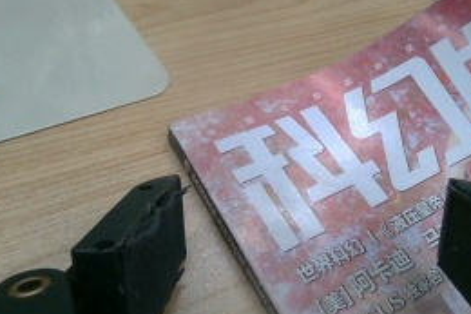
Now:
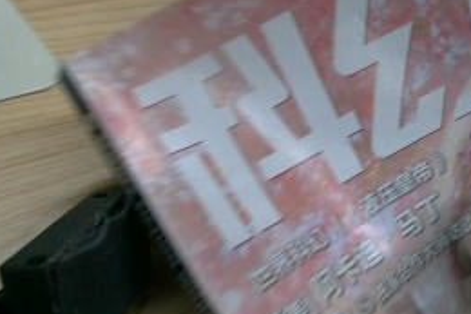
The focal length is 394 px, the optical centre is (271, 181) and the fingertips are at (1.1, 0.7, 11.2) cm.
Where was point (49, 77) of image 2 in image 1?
[160, 84]
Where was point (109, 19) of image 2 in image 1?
[208, 31]
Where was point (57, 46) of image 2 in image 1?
[166, 57]
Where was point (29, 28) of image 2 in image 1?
[145, 43]
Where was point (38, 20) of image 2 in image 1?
[152, 36]
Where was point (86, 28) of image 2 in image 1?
[189, 40]
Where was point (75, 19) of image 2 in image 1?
[181, 32]
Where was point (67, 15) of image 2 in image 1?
[175, 29]
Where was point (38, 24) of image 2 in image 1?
[152, 39]
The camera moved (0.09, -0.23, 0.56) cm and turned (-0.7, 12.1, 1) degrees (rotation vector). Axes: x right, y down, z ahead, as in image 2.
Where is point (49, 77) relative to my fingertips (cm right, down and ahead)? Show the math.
In image 1: (160, 84)
Lens distortion: small, but the parallax is too slight for a reliable depth
Estimated depth ≈ 12.1 cm
Right of the camera = (x − centre x) × depth ÷ focal length = (49 − 271) × 12.1 ÷ 394 = -6.8 cm
Down from the camera = (y − centre y) × depth ÷ focal length = (77 − 181) × 12.1 ÷ 394 = -3.2 cm
From the fingertips = (right, down, depth) − fingertips = (-6.8, -3.2, 12.1) − (1.1, 0.7, 11.2) = (-7.9, -3.9, 0.9) cm
Would the fingertips close on that exact spot? no
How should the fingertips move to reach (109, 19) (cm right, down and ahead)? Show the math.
In image 1: (208, 31)
Lens distortion: small
Corrected for the turn = (208, 31) rotated by (0.7, -12.1, -1) degrees = (115, 18)
Disparity in x = 115 − 109 = 6 px, too small to triangulate
Estimated depth ≈ 14.6 cm
Right of the camera = (x − centre x) × depth ÷ focal length = (109 − 271) × 14.6 ÷ 394 = -6.0 cm
Down from the camera = (y − centre y) × depth ÷ focal length = (19 − 181) × 14.6 ÷ 394 = -6.0 cm
From the fingertips = (right, down, depth) − fingertips = (-6.0, -6.0, 14.6) − (1.1, 0.7, 11.2) = (-7.1, -6.7, 3.4) cm
Would the fingertips close on that exact spot? no
